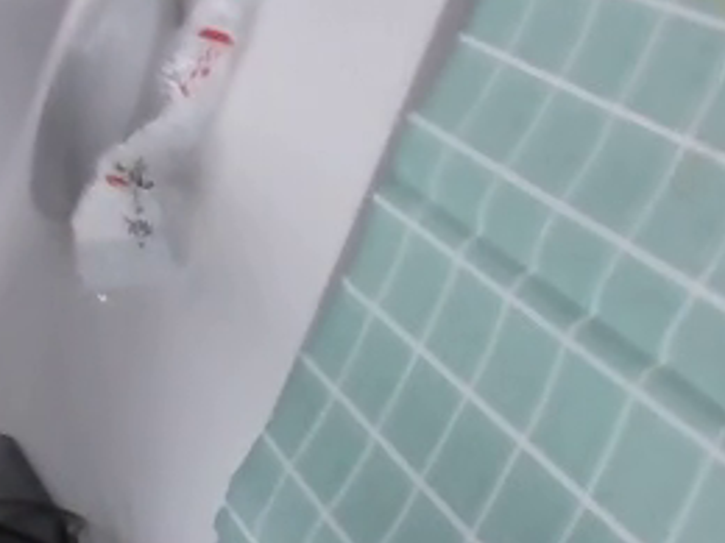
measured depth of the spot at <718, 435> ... 0.503 m
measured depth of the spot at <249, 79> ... 0.909 m
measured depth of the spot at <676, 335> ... 0.535 m
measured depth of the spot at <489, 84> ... 0.689 m
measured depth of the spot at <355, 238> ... 0.751 m
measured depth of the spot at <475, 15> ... 0.720 m
